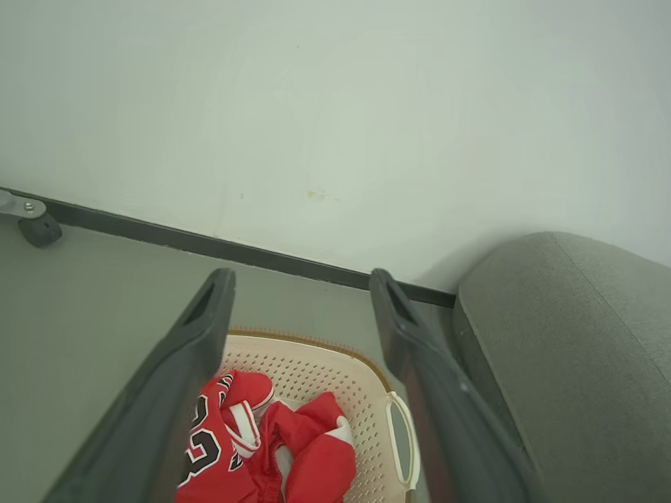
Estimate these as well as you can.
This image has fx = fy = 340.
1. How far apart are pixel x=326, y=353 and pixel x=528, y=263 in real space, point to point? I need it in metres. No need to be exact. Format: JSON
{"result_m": 0.41}
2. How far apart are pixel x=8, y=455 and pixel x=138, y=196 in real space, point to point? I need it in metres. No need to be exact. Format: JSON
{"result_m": 0.41}
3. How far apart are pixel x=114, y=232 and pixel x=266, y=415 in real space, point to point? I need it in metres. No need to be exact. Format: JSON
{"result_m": 0.44}
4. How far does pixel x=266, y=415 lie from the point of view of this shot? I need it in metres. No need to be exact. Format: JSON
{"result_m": 0.44}
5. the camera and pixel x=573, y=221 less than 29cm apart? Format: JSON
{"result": false}
